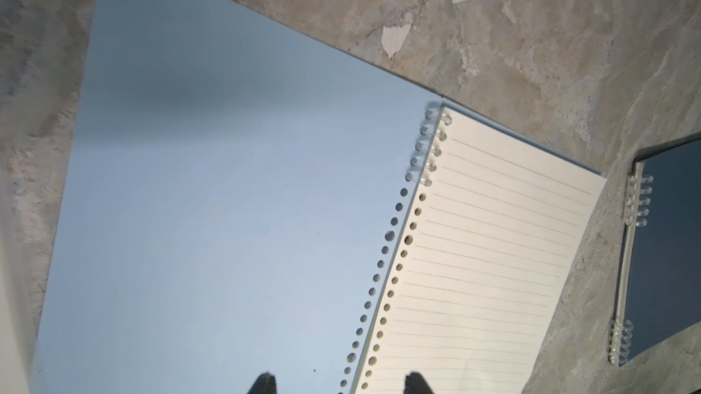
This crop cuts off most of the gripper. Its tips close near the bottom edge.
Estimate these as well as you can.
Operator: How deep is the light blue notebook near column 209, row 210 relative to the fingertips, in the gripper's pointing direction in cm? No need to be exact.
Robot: 9cm.
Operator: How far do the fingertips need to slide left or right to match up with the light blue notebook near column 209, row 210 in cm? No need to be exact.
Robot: 7cm left.
